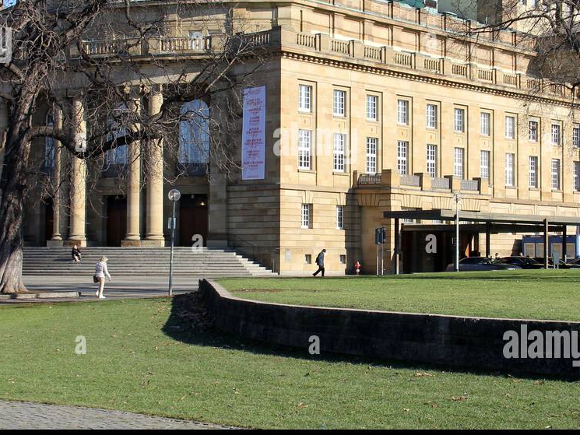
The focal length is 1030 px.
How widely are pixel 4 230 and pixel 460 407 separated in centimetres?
2672

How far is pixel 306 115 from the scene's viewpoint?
226 ft

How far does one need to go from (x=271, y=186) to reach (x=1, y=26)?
34674 mm

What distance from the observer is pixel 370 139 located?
73.6 m

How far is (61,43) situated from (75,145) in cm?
343

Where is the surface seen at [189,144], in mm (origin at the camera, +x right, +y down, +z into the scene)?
(-7008, -5113, 71929)

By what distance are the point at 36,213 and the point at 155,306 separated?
2011 inches

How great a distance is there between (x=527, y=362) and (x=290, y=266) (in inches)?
2029

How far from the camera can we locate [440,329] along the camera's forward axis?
16461mm

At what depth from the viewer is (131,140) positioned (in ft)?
112

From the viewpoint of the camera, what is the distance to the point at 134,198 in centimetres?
7097

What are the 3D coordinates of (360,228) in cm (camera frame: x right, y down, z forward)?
(490, 75, 7117)

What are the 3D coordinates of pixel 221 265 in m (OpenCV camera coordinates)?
(-4.23, 2.98, 63.93)

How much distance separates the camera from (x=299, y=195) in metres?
67.6

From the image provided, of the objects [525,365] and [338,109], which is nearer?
[525,365]

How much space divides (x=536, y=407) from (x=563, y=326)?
2.58 m

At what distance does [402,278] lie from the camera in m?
37.2

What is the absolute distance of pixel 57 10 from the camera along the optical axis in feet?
118

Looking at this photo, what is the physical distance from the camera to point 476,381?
48.3 ft
